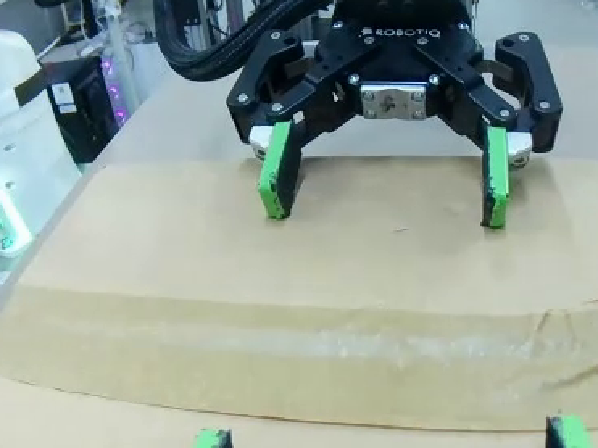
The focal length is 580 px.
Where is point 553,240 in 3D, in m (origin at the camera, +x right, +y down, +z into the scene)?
(0.104, 0.006, 0.224)

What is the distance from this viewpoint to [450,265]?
0.722 feet

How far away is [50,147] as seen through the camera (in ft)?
2.149

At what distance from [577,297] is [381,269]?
76mm

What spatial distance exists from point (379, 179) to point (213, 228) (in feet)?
0.262

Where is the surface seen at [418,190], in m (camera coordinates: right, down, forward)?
(0.054, -0.015, 0.262)

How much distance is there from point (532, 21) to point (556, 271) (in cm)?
377.4

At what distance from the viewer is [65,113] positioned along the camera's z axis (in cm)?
190.7

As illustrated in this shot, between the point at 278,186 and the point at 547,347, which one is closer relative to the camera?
the point at 547,347

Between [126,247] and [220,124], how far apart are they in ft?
1.120

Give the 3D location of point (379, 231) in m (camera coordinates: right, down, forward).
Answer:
(0.033, 0.003, 0.241)

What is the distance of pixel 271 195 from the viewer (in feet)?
0.801

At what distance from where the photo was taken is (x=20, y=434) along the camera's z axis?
15.9 centimetres

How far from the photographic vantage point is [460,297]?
0.206 meters

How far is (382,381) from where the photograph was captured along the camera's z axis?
0.181 meters

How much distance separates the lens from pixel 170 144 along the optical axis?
0.552 meters

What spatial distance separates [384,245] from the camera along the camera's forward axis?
23.4 cm

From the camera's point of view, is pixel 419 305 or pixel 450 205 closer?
pixel 419 305

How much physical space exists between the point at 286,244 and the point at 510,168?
0.104 m

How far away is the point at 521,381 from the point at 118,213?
195mm

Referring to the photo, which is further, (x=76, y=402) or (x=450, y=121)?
(x=450, y=121)

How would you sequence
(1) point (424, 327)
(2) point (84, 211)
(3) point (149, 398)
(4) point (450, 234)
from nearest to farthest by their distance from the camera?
(3) point (149, 398) < (1) point (424, 327) < (4) point (450, 234) < (2) point (84, 211)

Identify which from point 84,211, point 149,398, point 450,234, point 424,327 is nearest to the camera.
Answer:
point 149,398
